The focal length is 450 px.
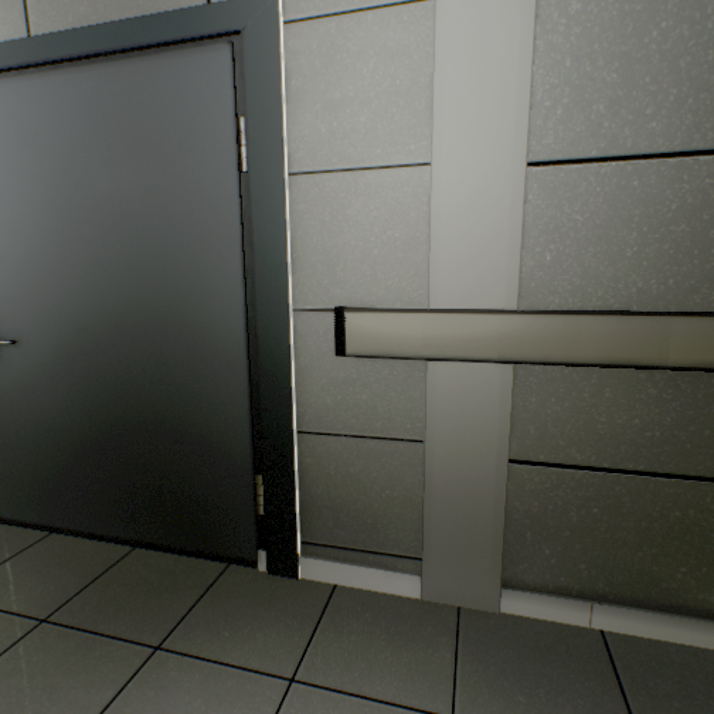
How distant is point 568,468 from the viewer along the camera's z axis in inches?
62.4

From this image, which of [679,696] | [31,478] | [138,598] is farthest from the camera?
[31,478]

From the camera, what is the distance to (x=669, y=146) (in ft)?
4.45

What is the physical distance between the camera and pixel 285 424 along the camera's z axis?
1.80 metres

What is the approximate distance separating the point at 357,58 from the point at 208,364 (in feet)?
4.05

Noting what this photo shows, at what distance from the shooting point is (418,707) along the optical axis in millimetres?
1333

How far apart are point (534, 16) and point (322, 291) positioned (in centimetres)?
106

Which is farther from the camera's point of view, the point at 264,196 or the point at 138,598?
the point at 138,598

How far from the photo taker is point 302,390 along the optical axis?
5.86 feet

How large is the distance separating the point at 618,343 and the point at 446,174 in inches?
30.1

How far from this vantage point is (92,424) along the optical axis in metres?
2.06

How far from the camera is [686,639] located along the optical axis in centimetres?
156

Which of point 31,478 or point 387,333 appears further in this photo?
point 31,478

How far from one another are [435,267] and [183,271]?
994 millimetres

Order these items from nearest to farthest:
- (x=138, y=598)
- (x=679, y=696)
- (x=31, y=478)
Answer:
(x=679, y=696) → (x=138, y=598) → (x=31, y=478)

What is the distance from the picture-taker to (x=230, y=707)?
133 cm

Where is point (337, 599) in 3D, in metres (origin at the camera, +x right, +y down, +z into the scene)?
(-0.08, 0.96, 1.78)

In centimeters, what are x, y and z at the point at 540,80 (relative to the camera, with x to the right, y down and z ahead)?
(56, -85, 141)

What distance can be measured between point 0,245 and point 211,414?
48.6 inches

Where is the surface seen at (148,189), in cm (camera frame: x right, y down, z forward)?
(-82, -66, 178)

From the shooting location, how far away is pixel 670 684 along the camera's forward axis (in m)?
1.41

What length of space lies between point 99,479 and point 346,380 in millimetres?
1317

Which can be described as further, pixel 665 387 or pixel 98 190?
pixel 98 190
